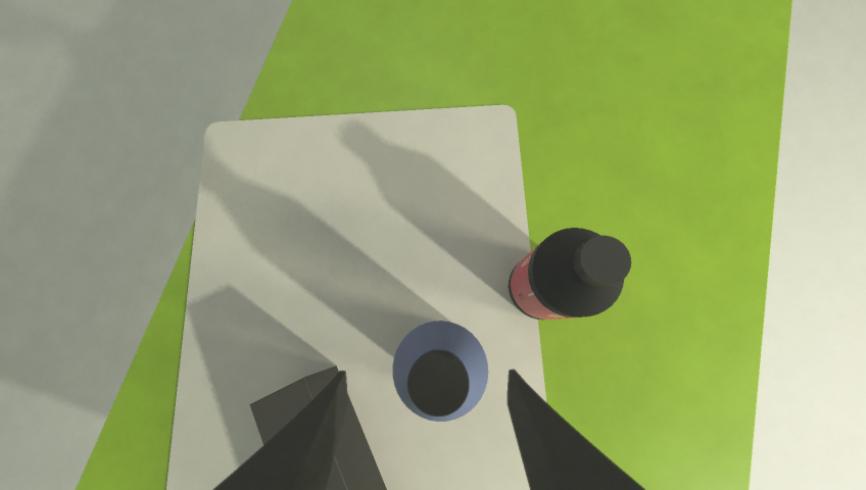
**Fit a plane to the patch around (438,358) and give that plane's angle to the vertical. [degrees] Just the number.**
90

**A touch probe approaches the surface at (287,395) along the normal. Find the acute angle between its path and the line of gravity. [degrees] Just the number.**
0

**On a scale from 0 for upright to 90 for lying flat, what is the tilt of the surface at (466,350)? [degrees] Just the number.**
25

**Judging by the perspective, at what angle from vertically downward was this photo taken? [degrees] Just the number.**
13

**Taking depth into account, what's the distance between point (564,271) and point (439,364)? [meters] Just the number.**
0.113

